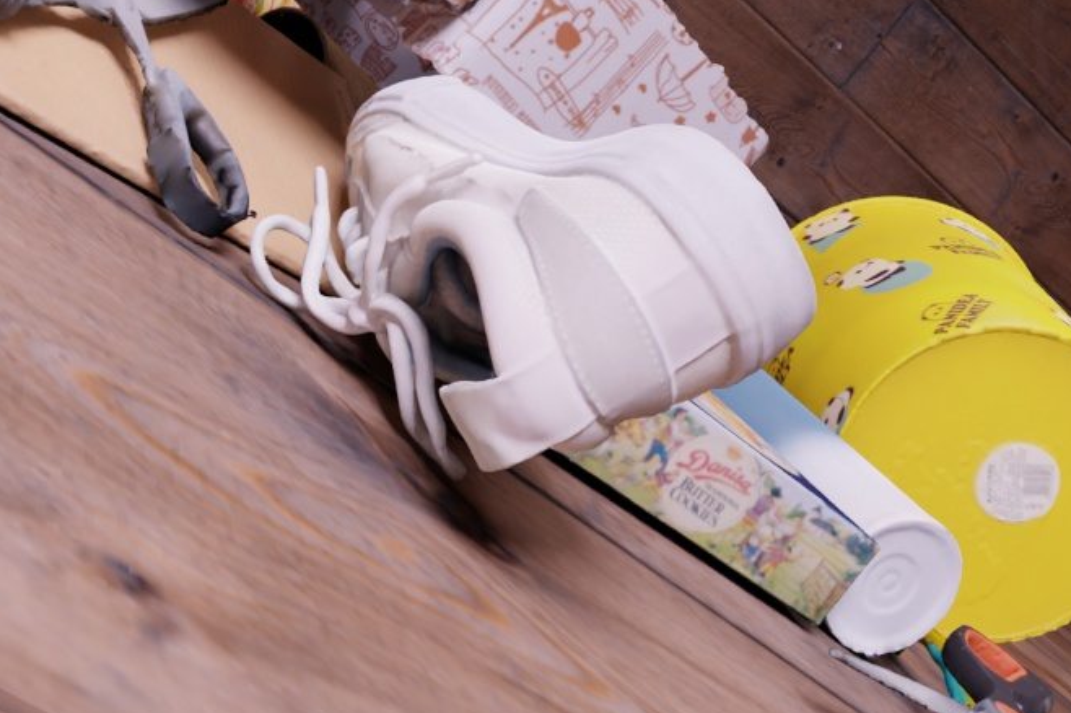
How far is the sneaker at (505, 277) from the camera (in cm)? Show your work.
Opposite edges: (255, 274), (811, 277)
Physical span across the view ≈ 15.8 cm
Span in pixels = √((811 − 255)² + (277 − 274)²) = 556 px
Focal length ≈ 1490 px
Depth = focal length × physical span / span in pixels = 1490 × 15.8 / 556 = 42.3 cm
